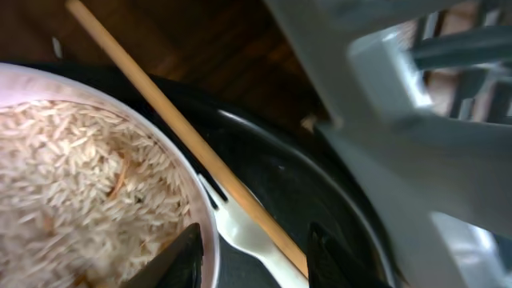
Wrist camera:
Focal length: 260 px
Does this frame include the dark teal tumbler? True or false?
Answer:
False.
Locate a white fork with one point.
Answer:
(245, 239)
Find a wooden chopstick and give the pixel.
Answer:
(192, 138)
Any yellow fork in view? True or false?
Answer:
False.
